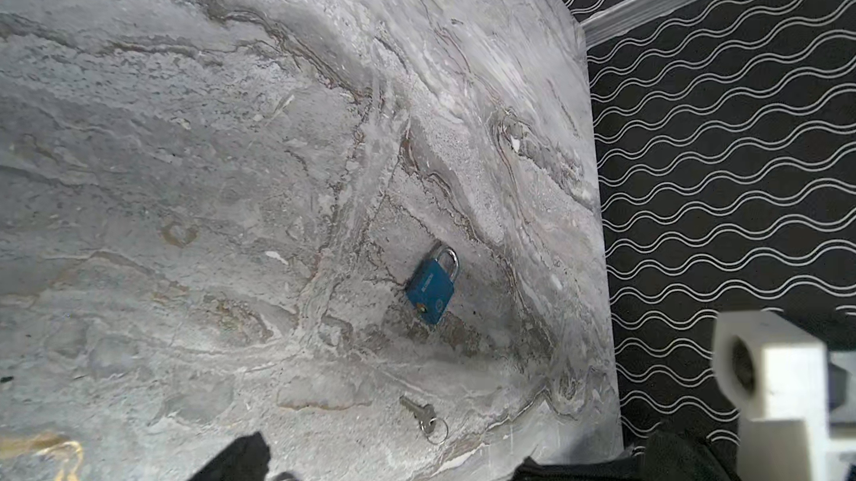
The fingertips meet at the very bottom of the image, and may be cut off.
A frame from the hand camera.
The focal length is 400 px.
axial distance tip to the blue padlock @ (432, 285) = 20.5 cm.
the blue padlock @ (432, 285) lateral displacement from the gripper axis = Left 1.6 cm.
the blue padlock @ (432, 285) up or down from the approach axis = Down.
